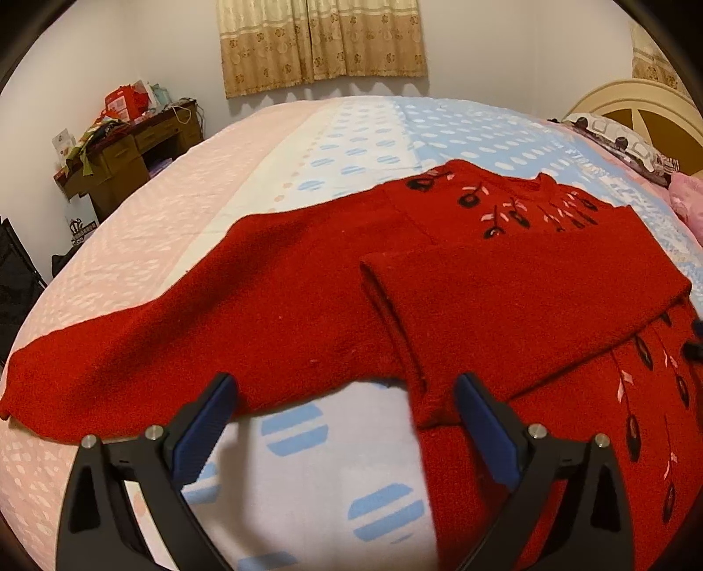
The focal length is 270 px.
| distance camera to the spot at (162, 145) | 146.3 centimetres |
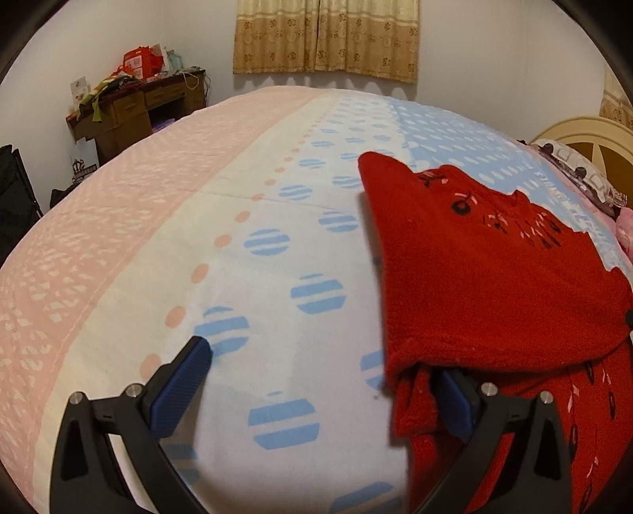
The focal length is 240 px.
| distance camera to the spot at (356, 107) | 53.6 centimetres |
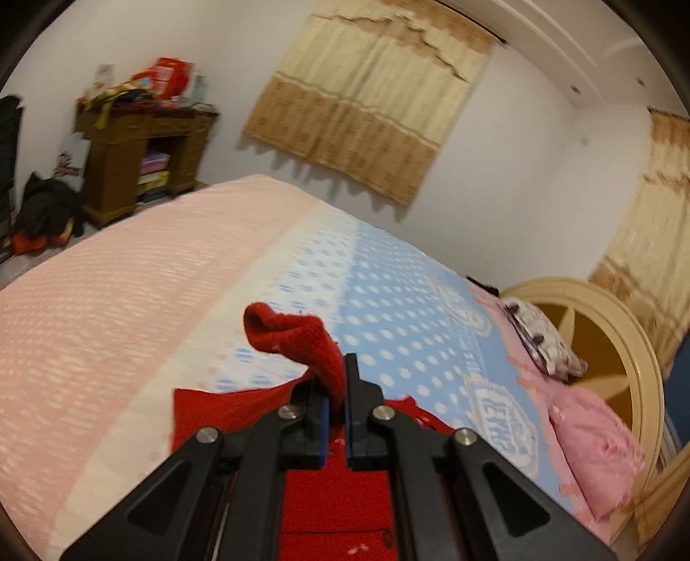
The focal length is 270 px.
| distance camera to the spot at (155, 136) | 120.7 centimetres |
